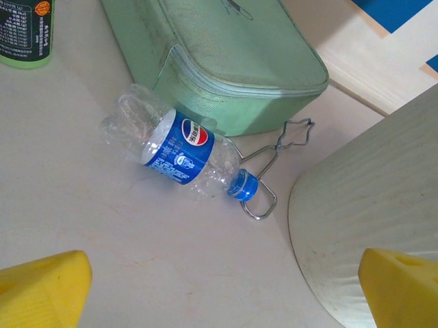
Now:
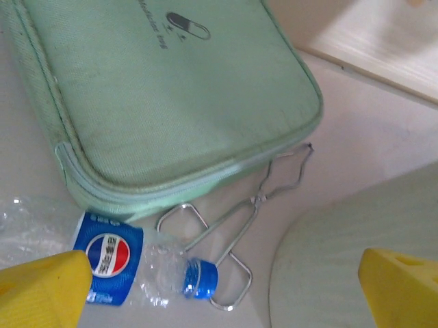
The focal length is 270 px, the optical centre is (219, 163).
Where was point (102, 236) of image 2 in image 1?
[190, 120]
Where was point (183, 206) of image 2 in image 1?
hidden
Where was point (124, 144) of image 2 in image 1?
[214, 55]
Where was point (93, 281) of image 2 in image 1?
[184, 146]
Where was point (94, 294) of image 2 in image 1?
[184, 157]
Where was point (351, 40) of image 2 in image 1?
[335, 60]
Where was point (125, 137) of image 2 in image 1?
[214, 52]
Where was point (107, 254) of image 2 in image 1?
[194, 130]
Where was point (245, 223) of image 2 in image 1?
[268, 164]
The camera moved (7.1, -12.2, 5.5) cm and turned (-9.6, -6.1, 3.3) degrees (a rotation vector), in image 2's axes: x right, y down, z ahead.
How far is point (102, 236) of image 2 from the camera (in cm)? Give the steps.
In image 1: (190, 120)
Lens distortion: small
Corrected for the turn = (190, 120) rotated by (9.6, 6.1, -3.3) degrees = (214, 73)
Disparity in y = 73 − 236 = -163 px
Pixels from centre = 73 − 163 = -90 px
Depth = (focal length × move down − pixels from centre × move ahead) / disparity = (270 × (-12.2) − (-90) × 5.5) / (-163) = (-3294 − (-495)) / (-163) = -2799 / (-163) = 17.2 cm
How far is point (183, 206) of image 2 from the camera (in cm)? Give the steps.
In image 1: hidden, so can't triangulate
Estimated depth ≈ 25.4 cm
